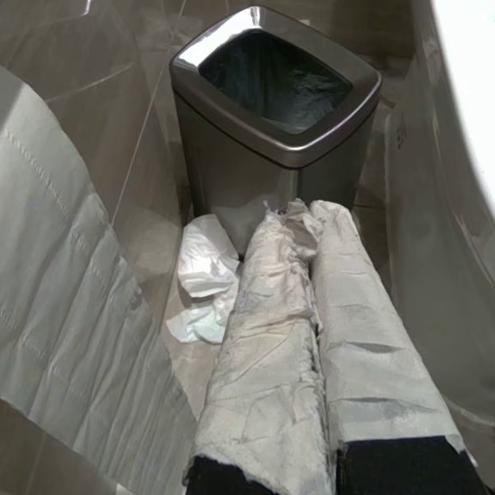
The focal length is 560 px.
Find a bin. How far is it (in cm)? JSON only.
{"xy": [275, 161], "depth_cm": 64.9}
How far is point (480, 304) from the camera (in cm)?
47.7
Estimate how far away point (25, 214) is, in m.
0.23
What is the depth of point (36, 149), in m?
0.23
